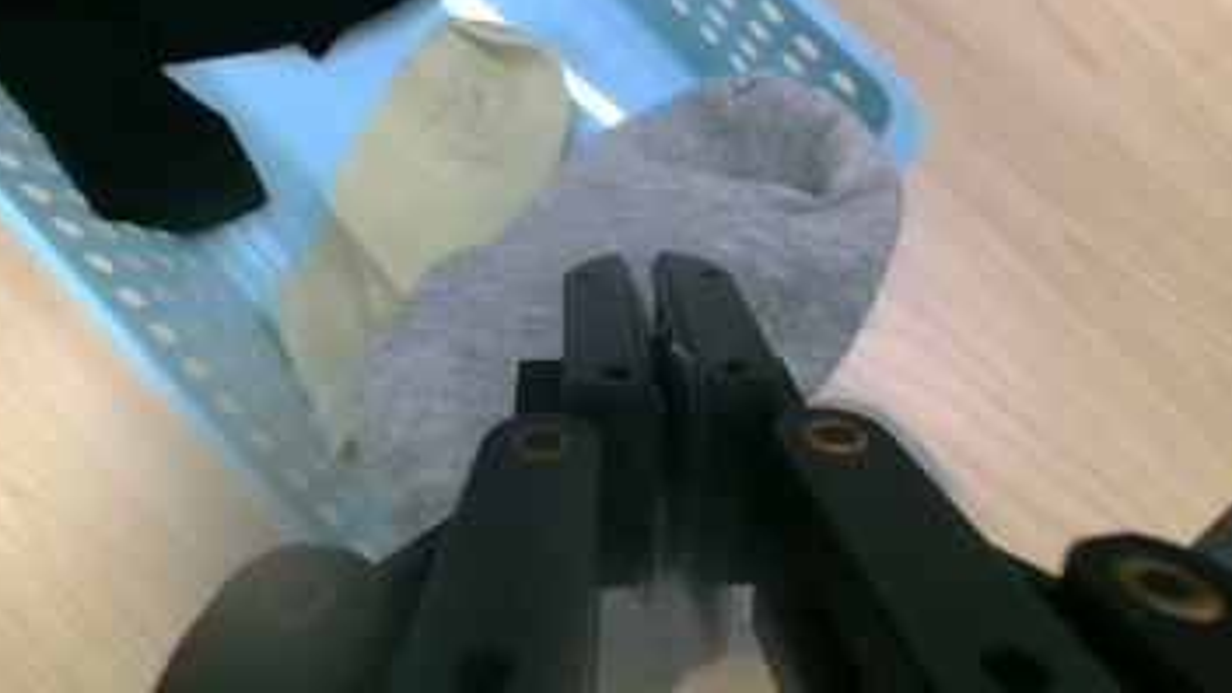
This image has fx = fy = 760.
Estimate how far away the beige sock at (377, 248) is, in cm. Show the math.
True size ≈ 14.5 cm
Opposite edges: (294, 362), (531, 41)
Size in pixels = √((531 - 294)² + (362 - 41)²) = 399 px
Depth = focal length · true size / size in pixels = 760 · 14.5 / 399 = 27.6 cm
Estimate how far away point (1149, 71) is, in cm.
28.2
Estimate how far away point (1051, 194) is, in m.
0.284
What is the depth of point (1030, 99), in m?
0.285
